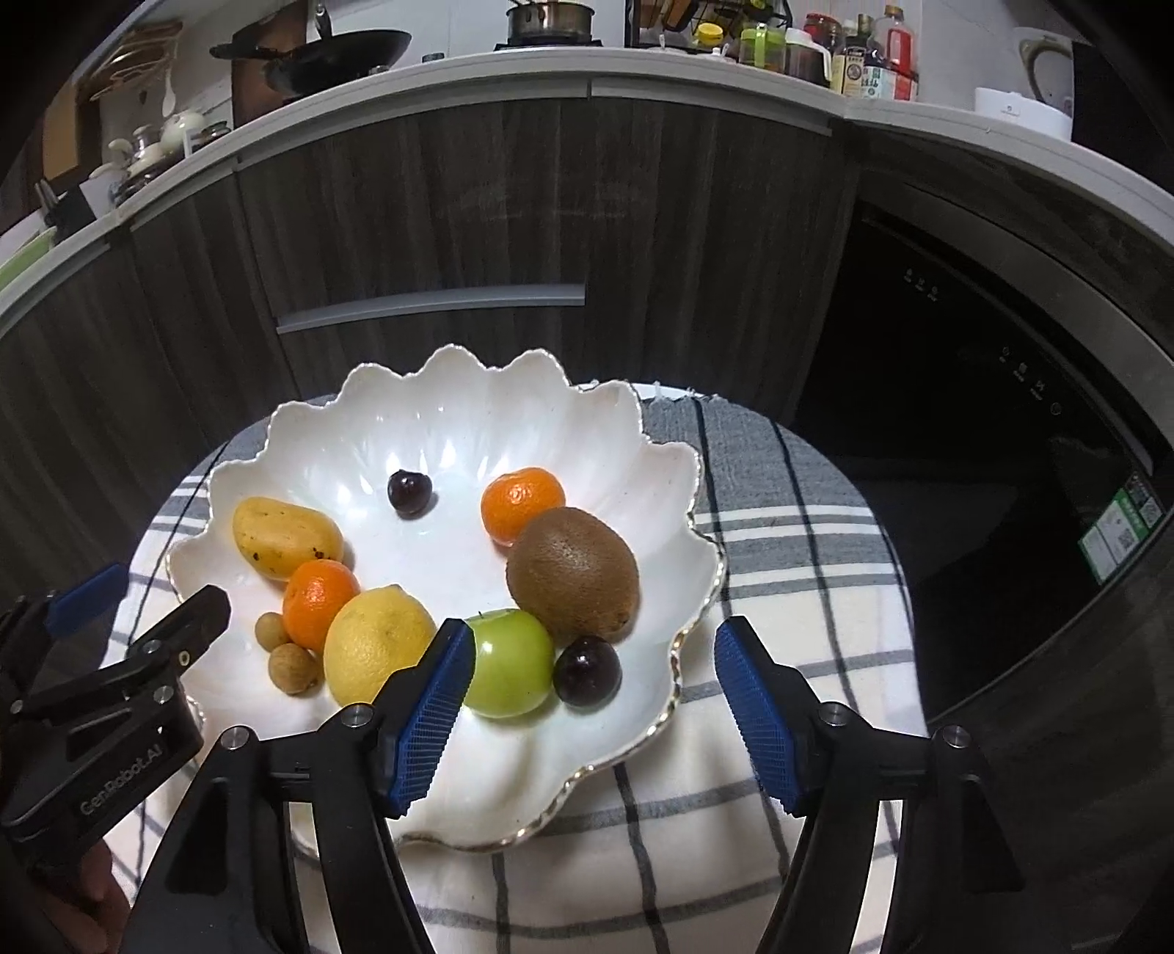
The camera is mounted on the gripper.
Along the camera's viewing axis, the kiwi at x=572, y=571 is 18.4 cm out.
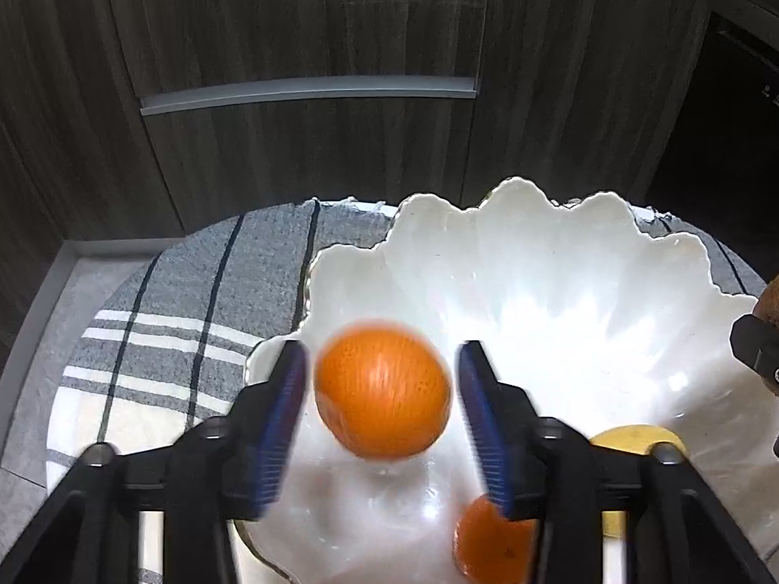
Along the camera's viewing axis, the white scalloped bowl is 22.7 cm out.
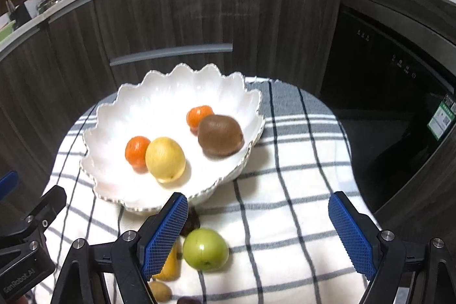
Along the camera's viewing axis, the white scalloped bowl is 33.9 cm out.
